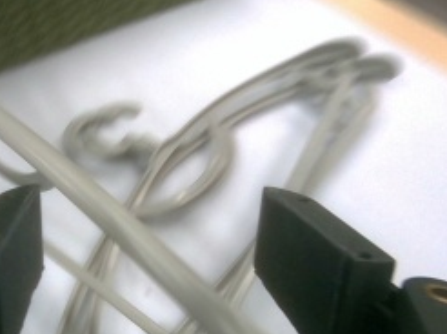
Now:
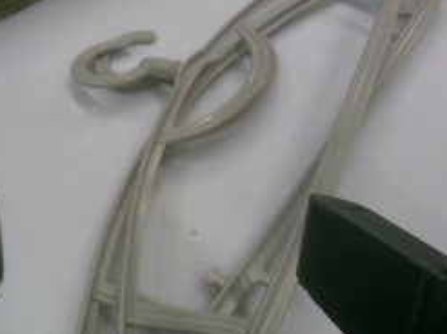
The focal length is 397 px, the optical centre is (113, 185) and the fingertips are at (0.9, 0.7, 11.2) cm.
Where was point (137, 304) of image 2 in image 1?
out of view
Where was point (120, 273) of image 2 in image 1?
[86, 320]
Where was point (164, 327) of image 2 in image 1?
out of view
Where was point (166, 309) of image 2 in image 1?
out of view
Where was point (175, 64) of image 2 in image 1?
[152, 145]
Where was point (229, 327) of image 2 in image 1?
out of view
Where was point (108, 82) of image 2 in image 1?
[94, 151]
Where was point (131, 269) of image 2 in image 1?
[95, 319]
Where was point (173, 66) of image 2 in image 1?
[150, 147]
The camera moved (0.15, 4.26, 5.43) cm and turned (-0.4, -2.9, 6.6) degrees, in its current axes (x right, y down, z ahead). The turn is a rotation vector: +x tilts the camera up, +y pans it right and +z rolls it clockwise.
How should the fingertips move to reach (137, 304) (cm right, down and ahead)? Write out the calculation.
Same point in image 1: out of view, so can't triangulate
Depth by eye ≈ 18.7 cm
Right of the camera = (x - centre x) × depth / focal length = (137 - 113) × 18.7 / 397 = 1.1 cm
Down from the camera = (y - centre y) × depth / focal length = (304 - 185) × 18.7 / 397 = 5.6 cm
Offset = (right, down, depth) - fingertips = (1.1, 5.6, 18.7) - (0.9, 0.7, 11.2) = (0.2, 4.9, 7.5) cm
Between the fingers? no
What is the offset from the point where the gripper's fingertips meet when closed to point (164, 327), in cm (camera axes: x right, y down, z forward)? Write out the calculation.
Same point in image 1: out of view, so can't triangulate
Depth by eye ≈ 18.0 cm
Right of the camera = (x - centre x) × depth / focal length = (164 - 113) × 18.0 / 397 = 2.3 cm
Down from the camera = (y - centre y) × depth / focal length = (327 - 185) × 18.0 / 397 = 6.4 cm
Offset = (right, down, depth) - fingertips = (2.3, 6.4, 18.0) - (0.9, 0.7, 11.2) = (1.4, 5.7, 6.8) cm
Between the fingers? no
